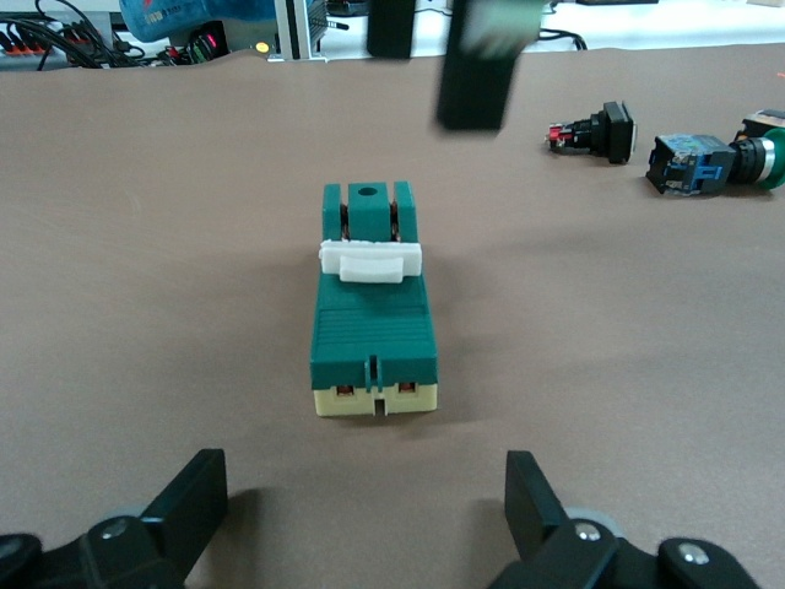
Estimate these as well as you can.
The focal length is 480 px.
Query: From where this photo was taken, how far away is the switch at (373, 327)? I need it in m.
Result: That's 0.168 metres.
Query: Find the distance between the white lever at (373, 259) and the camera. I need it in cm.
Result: Depth: 17.7 centimetres.
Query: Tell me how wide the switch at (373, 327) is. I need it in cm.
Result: 4.2 centimetres
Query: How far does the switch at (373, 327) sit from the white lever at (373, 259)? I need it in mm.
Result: Roughly 26 millimetres in a straight line.
